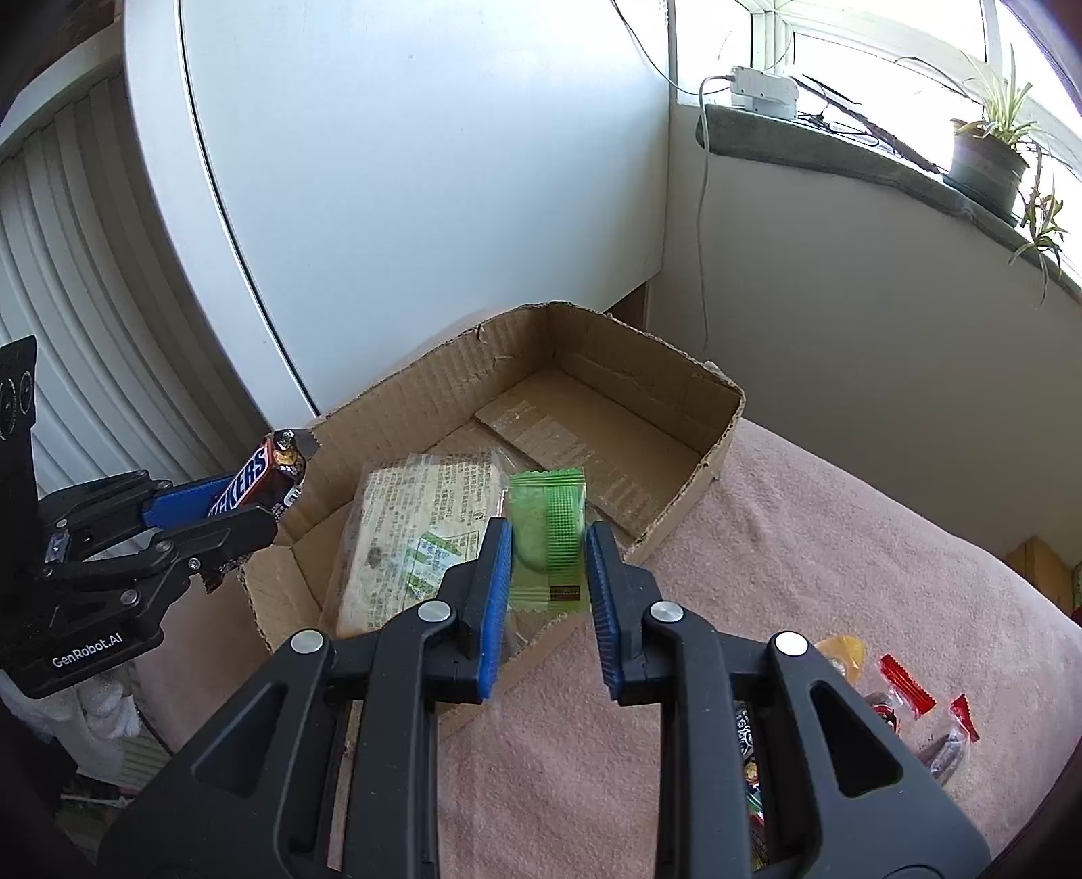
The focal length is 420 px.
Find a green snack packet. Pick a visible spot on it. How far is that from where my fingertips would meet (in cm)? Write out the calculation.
Where the fingertips would meet: at (546, 541), depth: about 12.9 cm
Green snack packet: at (546, 505), depth: about 12.3 cm
Ahead = object depth - fingertip depth = 12.3 - 12.9 = -0.6 cm
Right of the fingertips: about 0.0 cm
Down from the fingertips: about -1.3 cm
Distance = sqrt(ahead^2 + right^2 + down^2) = sqrt((-0.6)^2 + 0.0^2 + (-1.3)^2) = 1.4 cm
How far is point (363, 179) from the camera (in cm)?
25.2
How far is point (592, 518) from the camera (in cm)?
23.1
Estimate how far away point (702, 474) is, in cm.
18.4
